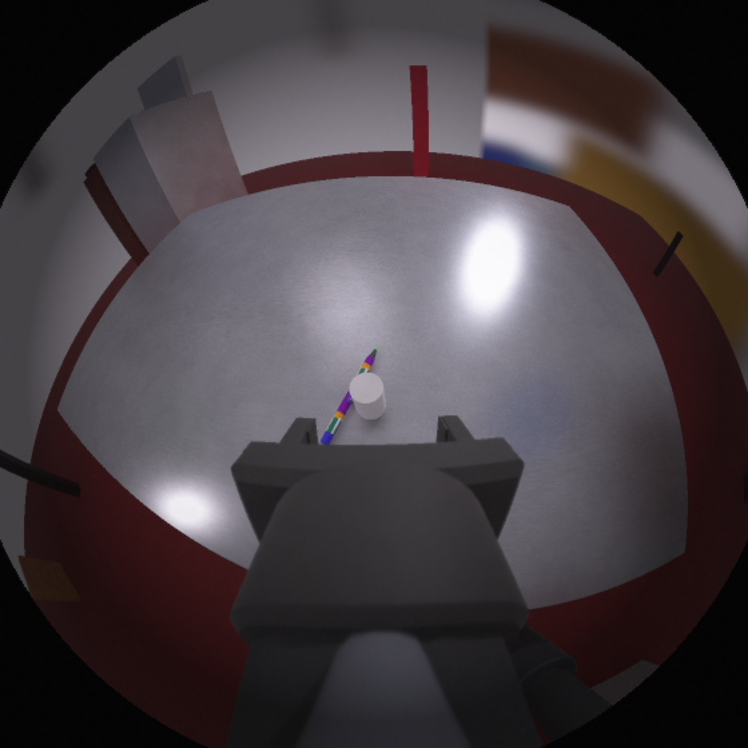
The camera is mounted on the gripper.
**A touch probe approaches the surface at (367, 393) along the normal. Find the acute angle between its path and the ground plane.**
90 deg

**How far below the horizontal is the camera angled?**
61 deg

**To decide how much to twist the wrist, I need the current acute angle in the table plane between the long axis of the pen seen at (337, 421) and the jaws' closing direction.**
64 deg

